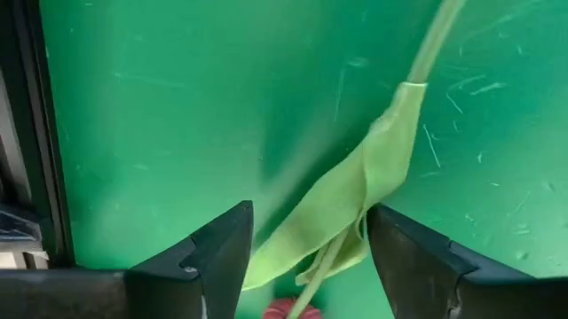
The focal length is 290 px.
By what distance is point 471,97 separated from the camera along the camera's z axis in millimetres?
83

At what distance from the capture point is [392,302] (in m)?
0.09

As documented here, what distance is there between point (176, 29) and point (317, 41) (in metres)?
0.04

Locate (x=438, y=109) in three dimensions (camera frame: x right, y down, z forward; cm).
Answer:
(4.6, -1.6, 8.6)

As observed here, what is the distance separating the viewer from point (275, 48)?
0.284ft

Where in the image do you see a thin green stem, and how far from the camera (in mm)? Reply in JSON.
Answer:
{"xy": [432, 40], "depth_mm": 77}

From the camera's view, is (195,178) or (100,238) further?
(100,238)

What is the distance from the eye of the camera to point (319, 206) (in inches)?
4.11

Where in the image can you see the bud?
[282, 310]

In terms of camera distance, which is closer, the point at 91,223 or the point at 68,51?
the point at 68,51

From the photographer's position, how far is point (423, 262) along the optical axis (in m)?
0.07

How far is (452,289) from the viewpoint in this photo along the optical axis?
2.41 inches

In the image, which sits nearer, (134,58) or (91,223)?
(134,58)

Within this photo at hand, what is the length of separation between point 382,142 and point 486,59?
35 mm

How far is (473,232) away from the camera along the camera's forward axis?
0.351ft

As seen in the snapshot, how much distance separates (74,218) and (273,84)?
135 mm

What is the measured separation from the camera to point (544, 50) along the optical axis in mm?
74

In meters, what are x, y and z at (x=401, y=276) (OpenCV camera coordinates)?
(0.033, 0.033, 0.082)

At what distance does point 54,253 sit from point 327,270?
0.450 ft
